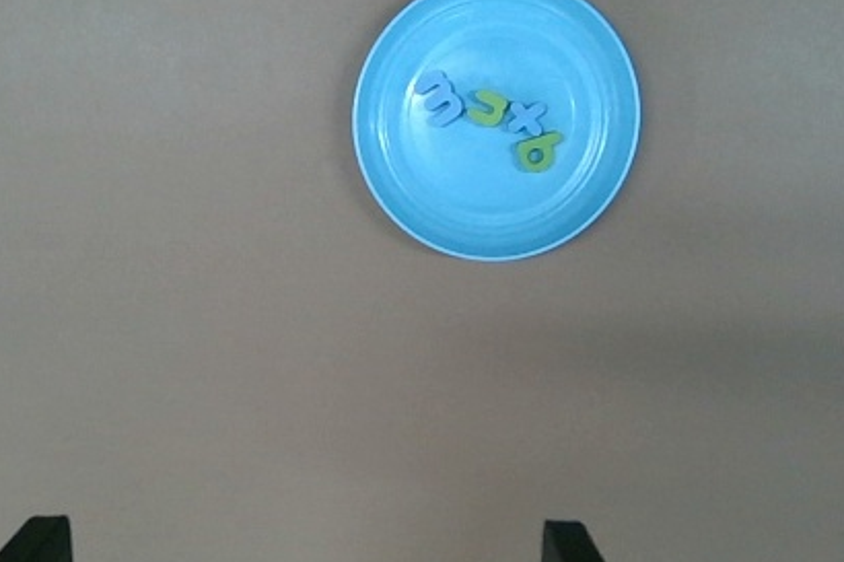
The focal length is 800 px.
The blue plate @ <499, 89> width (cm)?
19.8cm
